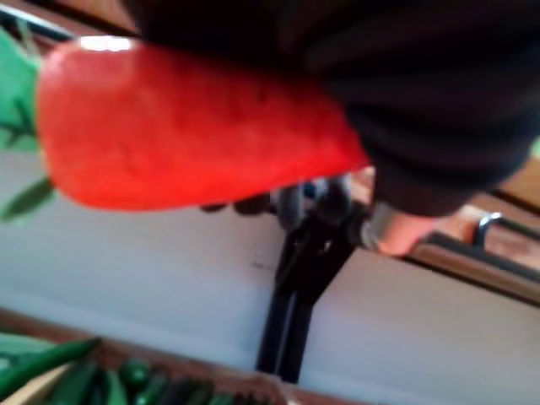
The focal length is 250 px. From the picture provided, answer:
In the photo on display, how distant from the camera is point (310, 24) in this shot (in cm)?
6.6

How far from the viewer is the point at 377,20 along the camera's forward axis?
6.0 cm

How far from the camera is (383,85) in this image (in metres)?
0.08

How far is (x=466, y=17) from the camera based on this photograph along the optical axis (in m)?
0.07

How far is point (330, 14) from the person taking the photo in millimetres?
62

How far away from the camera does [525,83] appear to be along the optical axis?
73mm
